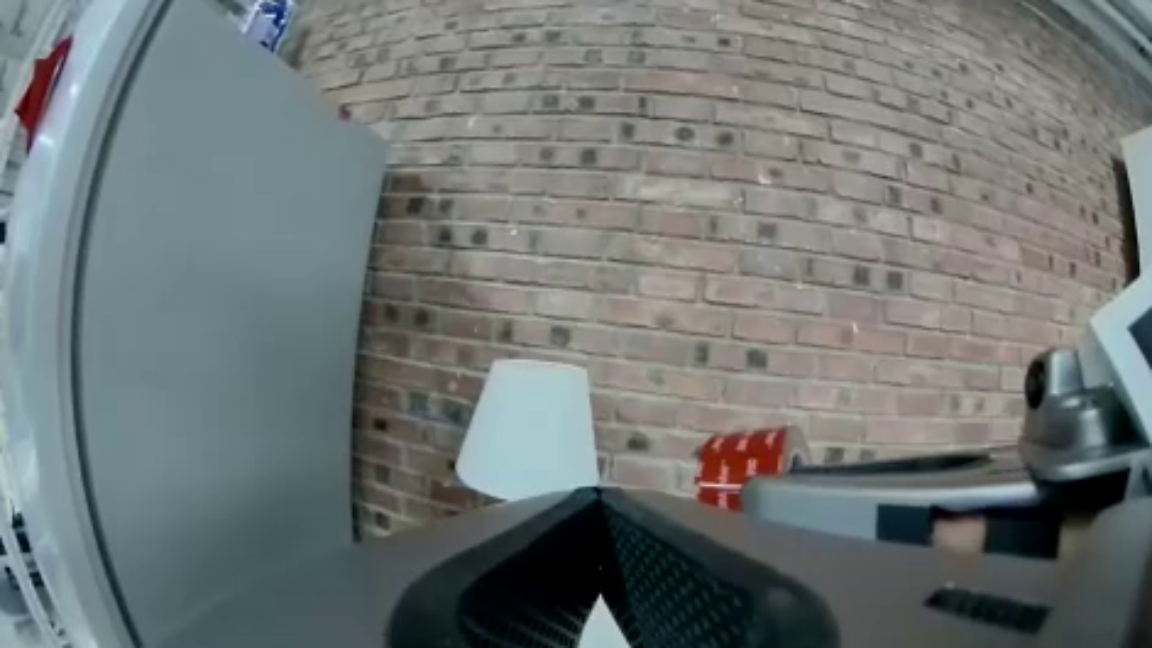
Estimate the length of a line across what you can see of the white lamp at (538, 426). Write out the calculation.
True size ≈ 17.1 cm
Opposite edges: (469, 434), (590, 421)
Size in pixels = √((590 - 469)² + (434 - 421)²) = 122 px
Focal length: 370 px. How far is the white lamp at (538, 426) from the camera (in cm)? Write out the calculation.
Distance = focal length × true size / size in pixels = 370 × 17.1 / 122 = 51.9 cm
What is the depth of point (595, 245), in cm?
67.7
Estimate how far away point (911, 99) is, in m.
0.623
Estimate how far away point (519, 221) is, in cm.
69.5
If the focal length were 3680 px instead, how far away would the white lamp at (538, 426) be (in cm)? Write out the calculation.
Distance = focal length × true size / size in pixels = 3680 × 17.1 / 122 = 515.8 cm
